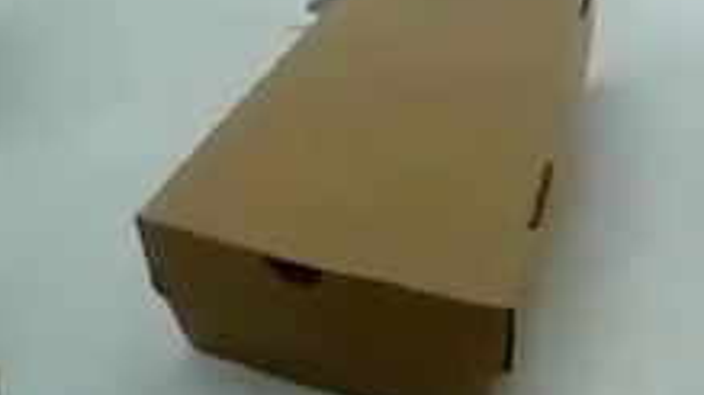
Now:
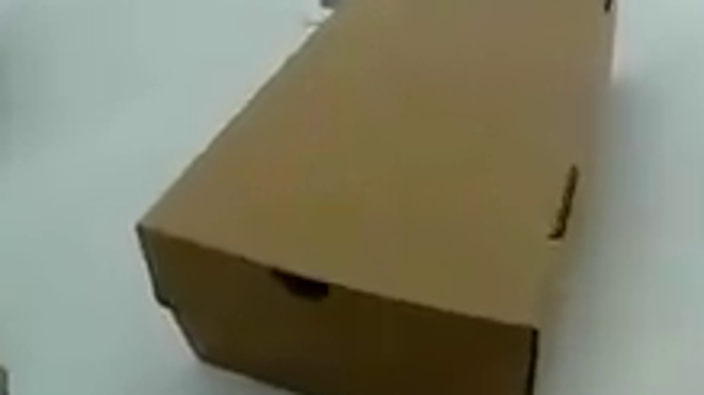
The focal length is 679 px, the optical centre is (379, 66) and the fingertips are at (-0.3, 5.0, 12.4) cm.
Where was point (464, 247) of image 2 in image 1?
[446, 236]
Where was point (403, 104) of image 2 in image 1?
[388, 104]
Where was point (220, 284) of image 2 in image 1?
[215, 273]
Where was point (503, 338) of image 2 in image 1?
[481, 320]
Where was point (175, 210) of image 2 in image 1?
[172, 202]
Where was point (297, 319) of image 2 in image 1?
[289, 306]
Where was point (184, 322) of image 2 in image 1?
[179, 310]
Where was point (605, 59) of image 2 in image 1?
[582, 62]
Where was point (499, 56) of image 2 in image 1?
[480, 59]
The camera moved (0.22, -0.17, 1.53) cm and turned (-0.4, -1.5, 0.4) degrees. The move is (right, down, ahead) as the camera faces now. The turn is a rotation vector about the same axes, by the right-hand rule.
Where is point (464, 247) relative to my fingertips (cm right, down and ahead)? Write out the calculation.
Same point in image 1: (446, 236)
Lens distortion: too large to triangulate
Depth ≈ 22.5 cm
Right of the camera ≈ 2.9 cm
Down from the camera ≈ 6.2 cm
From the fingertips = (right, down, depth) − fingertips = (2.9, 6.2, 22.5) − (-0.3, 5.0, 12.4) = (3.2, 1.2, 10.1) cm
Would closing now pinch that exact spot? no
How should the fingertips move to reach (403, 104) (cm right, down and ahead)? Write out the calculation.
Same point in image 1: (388, 104)
Lens distortion: small
With the camera's turn undone = (388, 104) rotated by (0.4, 1.5, -0.4) degrees = (406, 99)
Disparity in y = 99 − 104 = -5 px, too small to triangulate
Depth ≈ 30.4 cm
Right of the camera = (x − centre x) × depth / focal length = (403 − 379) × 30.4 / 679 = 1.1 cm
Down from the camera = (y − centre y) × depth / focal length = (104 − 66) × 30.4 / 679 = 1.7 cm
From the fingertips = (right, down, depth) − fingertips = (1.1, 1.7, 30.4) − (-0.3, 5.0, 12.4) = (1.4, -3.3, 18.0) cm
Would closing now pinch that exact spot? no
